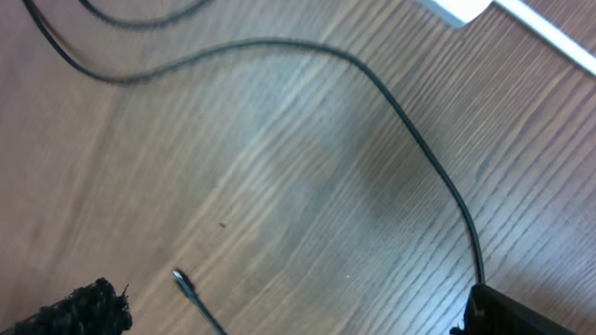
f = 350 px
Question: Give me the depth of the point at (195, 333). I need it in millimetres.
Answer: Around 331 millimetres

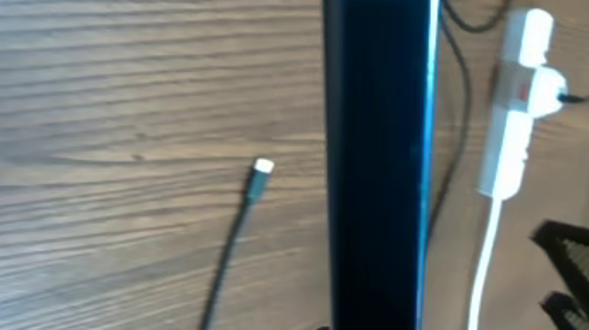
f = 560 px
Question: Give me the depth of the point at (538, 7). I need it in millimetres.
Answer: Around 585 millimetres

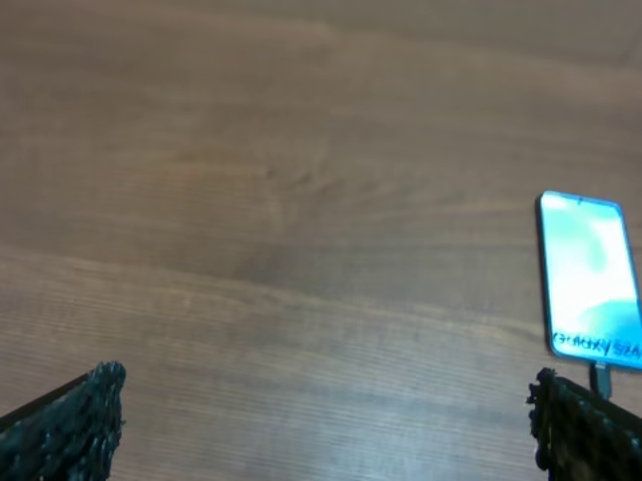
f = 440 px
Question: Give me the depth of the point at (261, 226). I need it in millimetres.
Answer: Around 377 millimetres

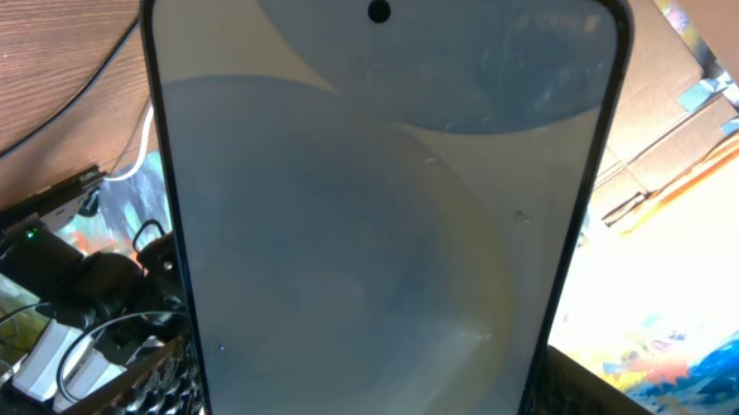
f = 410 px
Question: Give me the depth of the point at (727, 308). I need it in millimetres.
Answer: Around 1001 millimetres

